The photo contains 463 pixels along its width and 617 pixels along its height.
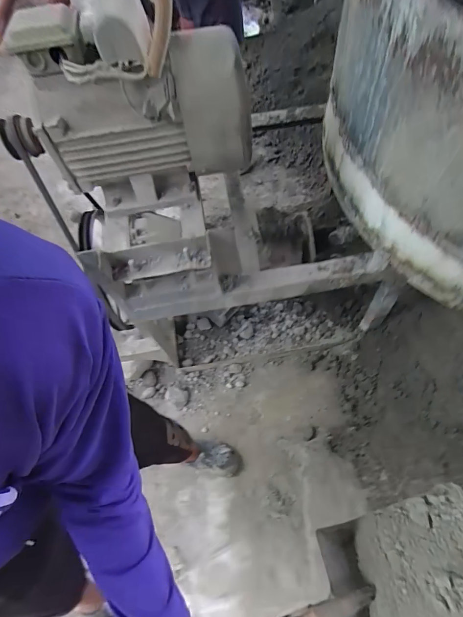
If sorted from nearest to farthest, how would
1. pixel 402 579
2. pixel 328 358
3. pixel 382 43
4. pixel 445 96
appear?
pixel 402 579 < pixel 445 96 < pixel 382 43 < pixel 328 358

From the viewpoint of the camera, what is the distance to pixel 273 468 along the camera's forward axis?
1.18 m

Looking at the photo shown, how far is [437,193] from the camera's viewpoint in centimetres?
71.7

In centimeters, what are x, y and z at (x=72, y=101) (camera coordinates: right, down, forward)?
(-28.3, -36.8, 73.3)

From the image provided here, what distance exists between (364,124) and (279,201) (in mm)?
1096

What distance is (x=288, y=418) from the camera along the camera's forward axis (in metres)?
1.31

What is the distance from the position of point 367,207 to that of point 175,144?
0.50 m

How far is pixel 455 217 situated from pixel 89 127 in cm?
75.1

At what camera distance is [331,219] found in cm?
160.2

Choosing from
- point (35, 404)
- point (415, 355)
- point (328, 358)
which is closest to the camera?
point (35, 404)

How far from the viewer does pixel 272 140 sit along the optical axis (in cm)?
217.7

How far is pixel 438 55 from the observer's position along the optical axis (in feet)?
2.00

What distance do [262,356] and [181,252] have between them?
69.3cm

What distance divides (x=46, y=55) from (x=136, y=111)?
15.8 cm

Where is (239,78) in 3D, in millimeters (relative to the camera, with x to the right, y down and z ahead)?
(26, -484, 832)

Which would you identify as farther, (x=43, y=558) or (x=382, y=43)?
(x=382, y=43)

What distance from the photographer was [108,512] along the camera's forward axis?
0.33 metres

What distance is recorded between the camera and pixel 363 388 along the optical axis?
129.0 centimetres

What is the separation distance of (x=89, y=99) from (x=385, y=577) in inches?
39.32

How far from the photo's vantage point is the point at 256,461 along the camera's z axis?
1.23 metres

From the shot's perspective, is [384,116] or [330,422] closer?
[384,116]

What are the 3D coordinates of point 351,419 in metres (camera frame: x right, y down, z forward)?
(0.459, 0.430, 1.238)

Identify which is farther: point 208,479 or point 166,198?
point 208,479
